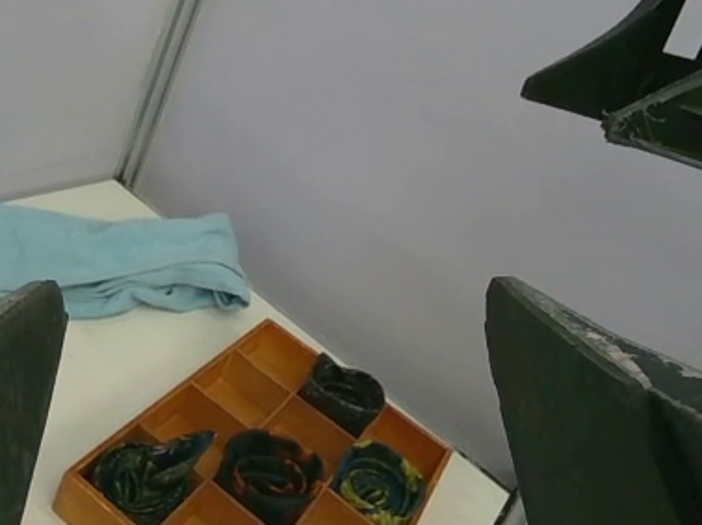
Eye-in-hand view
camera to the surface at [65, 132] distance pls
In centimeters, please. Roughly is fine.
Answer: 96
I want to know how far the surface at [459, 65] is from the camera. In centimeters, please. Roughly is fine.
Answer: 86
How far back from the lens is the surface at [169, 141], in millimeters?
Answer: 1083
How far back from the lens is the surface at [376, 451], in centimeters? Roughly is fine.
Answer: 75
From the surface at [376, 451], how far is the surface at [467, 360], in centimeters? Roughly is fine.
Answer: 25
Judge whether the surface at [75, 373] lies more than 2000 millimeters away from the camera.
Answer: no
